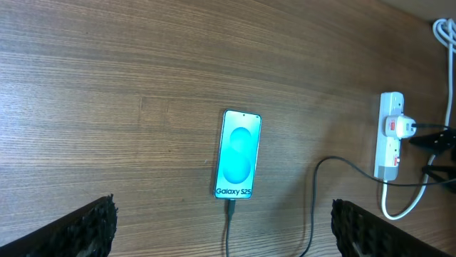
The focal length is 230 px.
**Question:** How far are the fingers' ends from the phone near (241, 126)?
Options: 6.9cm | 29.7cm | 3.4cm | 14.3cm
**Answer:** 29.7cm

